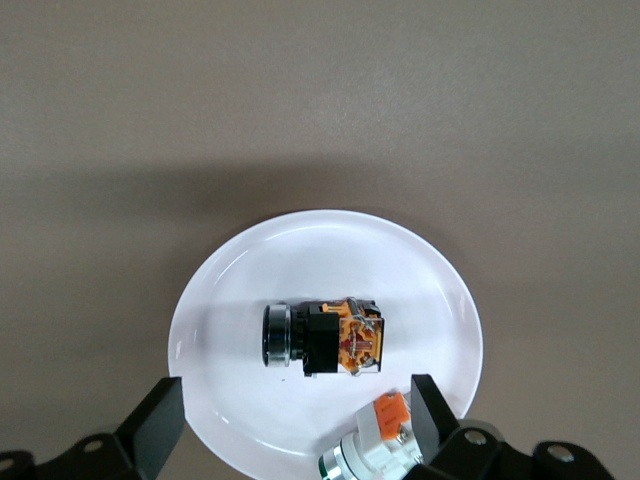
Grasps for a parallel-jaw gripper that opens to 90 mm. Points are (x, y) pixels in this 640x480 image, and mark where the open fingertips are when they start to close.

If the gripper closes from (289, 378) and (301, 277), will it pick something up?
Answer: Yes

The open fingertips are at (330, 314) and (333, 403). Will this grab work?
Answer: No

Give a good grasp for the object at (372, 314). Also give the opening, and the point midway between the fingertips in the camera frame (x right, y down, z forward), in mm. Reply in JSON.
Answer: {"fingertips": [[322, 283], [323, 376]], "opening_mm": 61, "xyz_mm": [0, 54, 233]}

